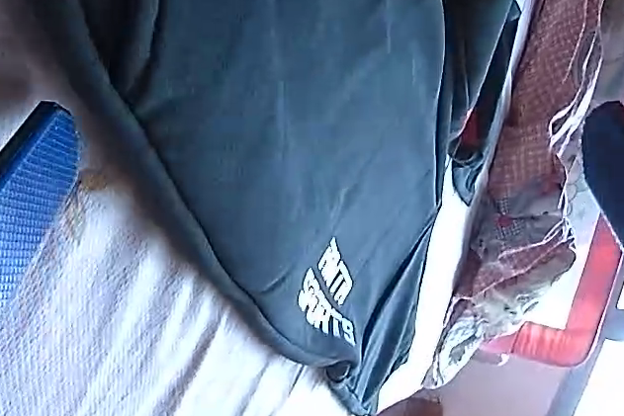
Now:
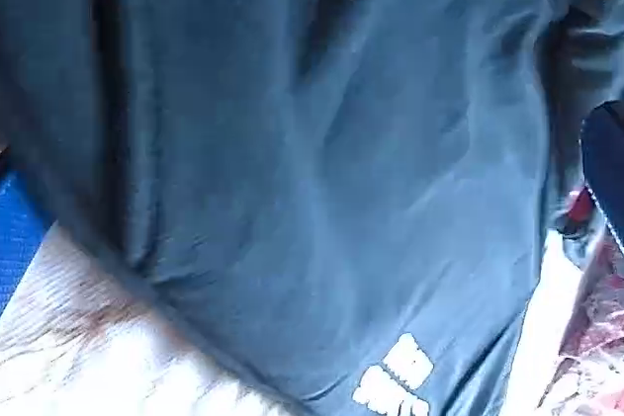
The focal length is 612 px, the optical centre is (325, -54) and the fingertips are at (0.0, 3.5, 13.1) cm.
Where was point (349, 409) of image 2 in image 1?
[293, 314]
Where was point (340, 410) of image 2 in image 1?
[286, 313]
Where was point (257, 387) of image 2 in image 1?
[213, 278]
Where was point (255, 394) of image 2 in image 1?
[209, 292]
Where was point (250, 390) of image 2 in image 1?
[205, 286]
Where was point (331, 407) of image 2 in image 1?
[279, 307]
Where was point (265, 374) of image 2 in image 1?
[225, 252]
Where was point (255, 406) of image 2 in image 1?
[209, 308]
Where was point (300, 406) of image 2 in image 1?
[252, 304]
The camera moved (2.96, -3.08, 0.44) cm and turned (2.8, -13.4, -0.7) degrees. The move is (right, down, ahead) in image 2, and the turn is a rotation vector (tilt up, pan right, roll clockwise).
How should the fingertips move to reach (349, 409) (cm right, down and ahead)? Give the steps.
Same point in image 1: (293, 314)
Lens distortion: too large to triangulate
Depth ~ 20.3 cm
Right of the camera ~ 1.0 cm
Down from the camera ~ 19.5 cm
From the fingertips = (right, down, depth) - fingertips = (1.0, 19.5, 20.3) - (0.0, 3.5, 13.1) = (1.0, 16.0, 7.2) cm
Between the fingers? no
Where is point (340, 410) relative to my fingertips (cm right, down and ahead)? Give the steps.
Same point in image 1: (286, 313)
Lens distortion: too large to triangulate
Depth ~ 19.7 cm
Right of the camera ~ 0.6 cm
Down from the camera ~ 19.0 cm
From the fingertips = (right, down, depth) - fingertips = (0.6, 19.0, 19.7) - (0.0, 3.5, 13.1) = (0.6, 15.5, 6.6) cm
Between the fingers? no
